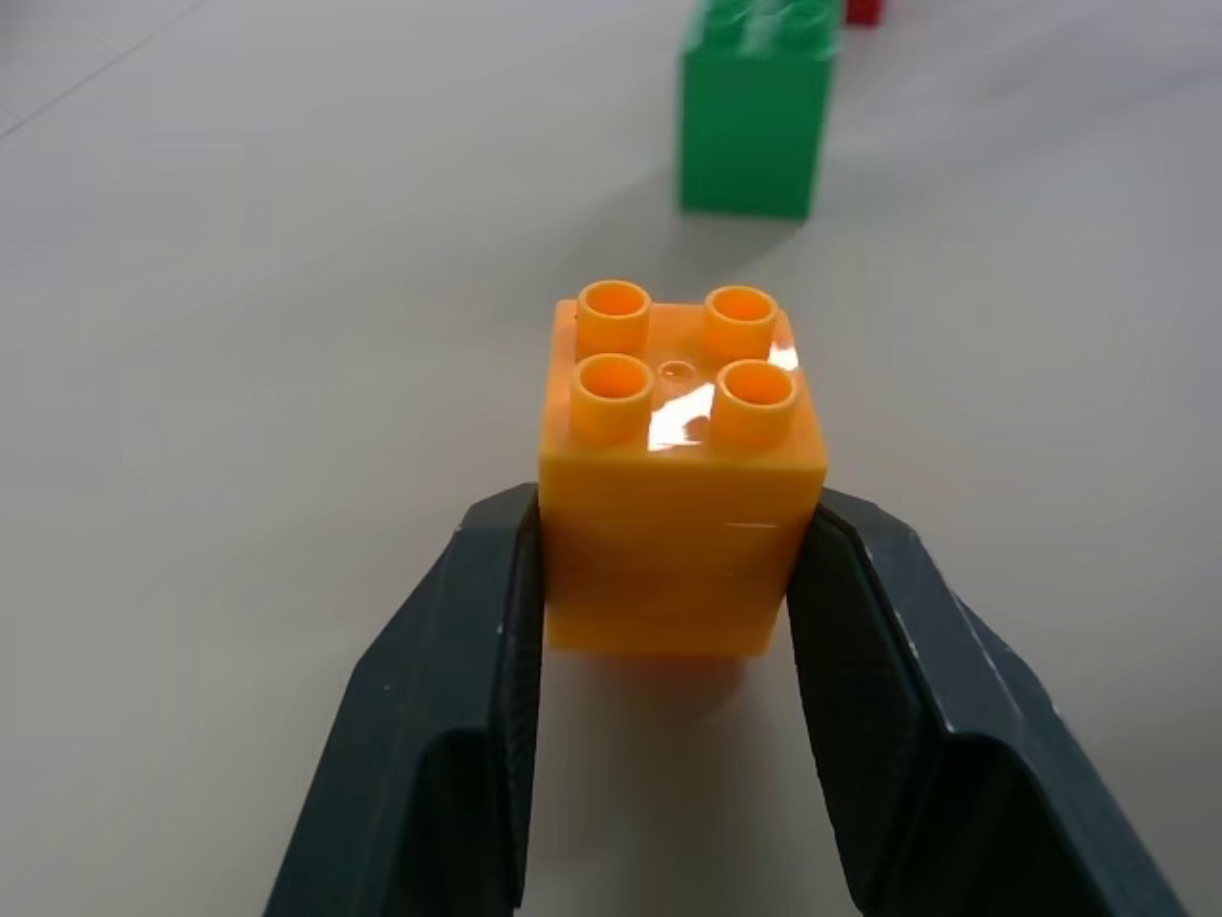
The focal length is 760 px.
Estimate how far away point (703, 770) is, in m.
0.088
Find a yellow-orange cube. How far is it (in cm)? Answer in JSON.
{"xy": [682, 480], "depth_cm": 8.3}
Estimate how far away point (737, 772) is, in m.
0.087
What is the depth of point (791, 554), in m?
0.090
